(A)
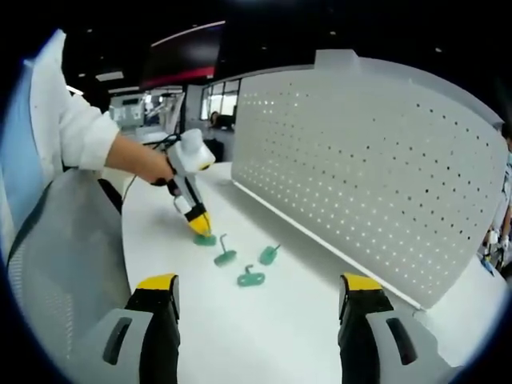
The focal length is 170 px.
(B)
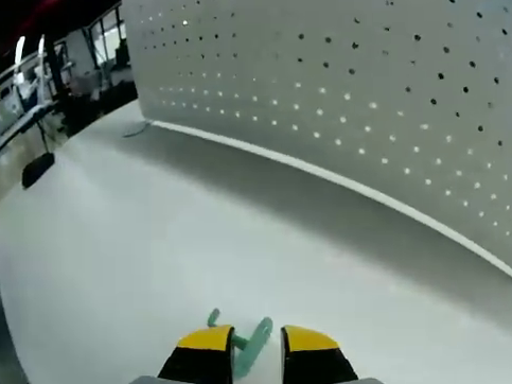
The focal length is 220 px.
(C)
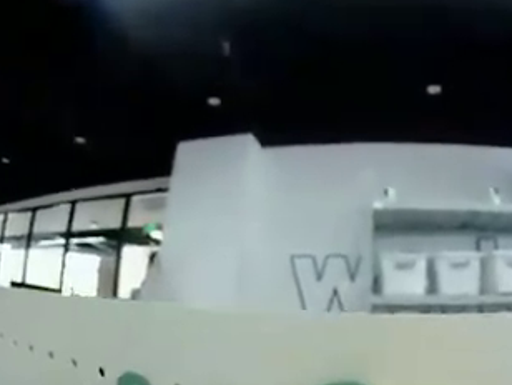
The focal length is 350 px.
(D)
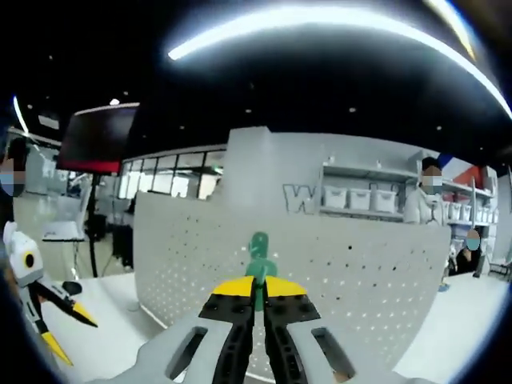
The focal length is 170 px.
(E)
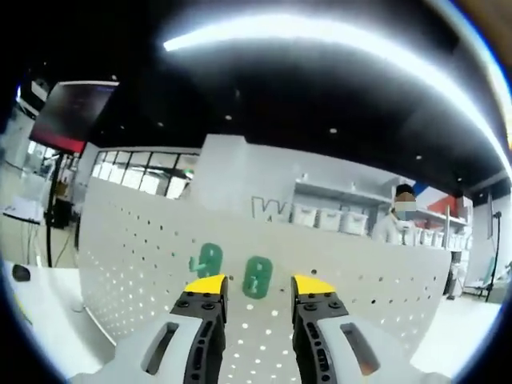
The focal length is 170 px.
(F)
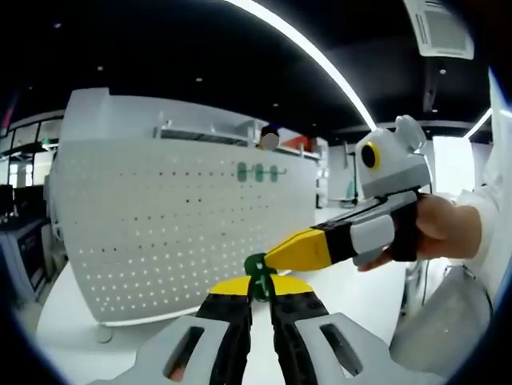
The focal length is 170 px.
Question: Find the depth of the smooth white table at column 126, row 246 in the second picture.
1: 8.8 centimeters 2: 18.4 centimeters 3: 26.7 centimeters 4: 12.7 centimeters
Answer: 2: 18.4 centimeters

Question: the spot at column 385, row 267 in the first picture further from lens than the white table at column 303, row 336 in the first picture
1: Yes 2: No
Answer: 1: Yes

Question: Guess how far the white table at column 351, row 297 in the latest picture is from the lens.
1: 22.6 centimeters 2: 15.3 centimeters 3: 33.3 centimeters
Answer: 3: 33.3 centimeters

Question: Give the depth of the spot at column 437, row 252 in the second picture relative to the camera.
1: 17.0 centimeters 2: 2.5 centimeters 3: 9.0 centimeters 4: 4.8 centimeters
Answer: 1: 17.0 centimeters

